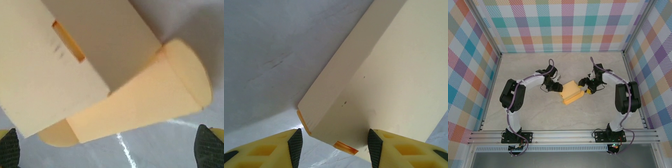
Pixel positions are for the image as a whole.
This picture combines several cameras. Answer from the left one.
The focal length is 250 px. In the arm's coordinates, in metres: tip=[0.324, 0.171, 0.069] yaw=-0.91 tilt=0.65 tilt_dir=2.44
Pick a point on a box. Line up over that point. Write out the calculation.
Box: pixel (36, 39)
Spot straight below the gripper: (173, 63)
Offset right in the image ≈ -0.055 m
Offset up in the image ≈ 0.015 m
Image right, in the arm's axes = (cos(yaw), sin(yaw)) = (cos(-0.91), sin(-0.91)) = (0.614, -0.790)
Image up, in the arm's axes = (-sin(yaw), cos(yaw)) = (0.790, 0.614)
Move = offset right * image right + offset up * image up = -0.055 * (0.614, -0.790) + 0.015 * (0.790, 0.614) = (-0.022, 0.053) m
New position = tip + move = (0.324, 0.171) + (-0.022, 0.053) = (0.302, 0.224) m
Length of the move = sqrt((-0.022)^2 + 0.053^2) = 0.057 m
Lined up before moving (within 0.02 m)? 0.057 >= 0.02, so no
